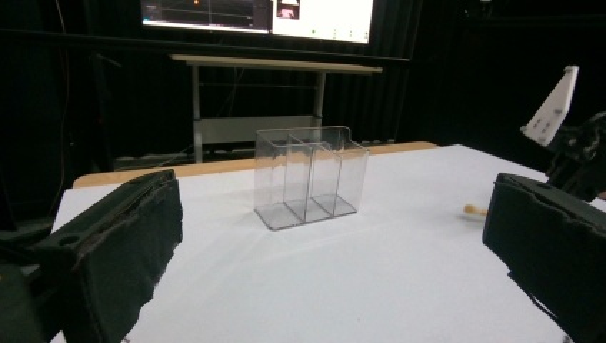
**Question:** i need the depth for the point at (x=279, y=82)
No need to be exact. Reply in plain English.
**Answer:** The estimated depth of the point at (x=279, y=82) from the camera is 213 centimetres.

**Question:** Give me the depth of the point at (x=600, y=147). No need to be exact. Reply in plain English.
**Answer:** In camera coordinates, the point at (x=600, y=147) has a depth of 33 centimetres.

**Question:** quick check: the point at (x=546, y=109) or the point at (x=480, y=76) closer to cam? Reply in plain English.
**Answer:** Of the point at (x=546, y=109) and the point at (x=480, y=76), the camera is closer to the point at (x=546, y=109).

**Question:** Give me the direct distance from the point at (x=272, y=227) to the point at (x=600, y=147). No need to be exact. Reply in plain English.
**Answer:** Measured in 3D, the distance from the point at (x=272, y=227) to the point at (x=600, y=147) is 36 centimetres.

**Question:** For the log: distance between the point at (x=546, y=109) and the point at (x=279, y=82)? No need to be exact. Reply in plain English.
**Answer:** distance from the point at (x=546, y=109) to the point at (x=279, y=82) is roughly 191 centimetres

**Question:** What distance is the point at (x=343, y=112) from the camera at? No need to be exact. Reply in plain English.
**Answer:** The point at (x=343, y=112) sits 264 centimetres from the camera.

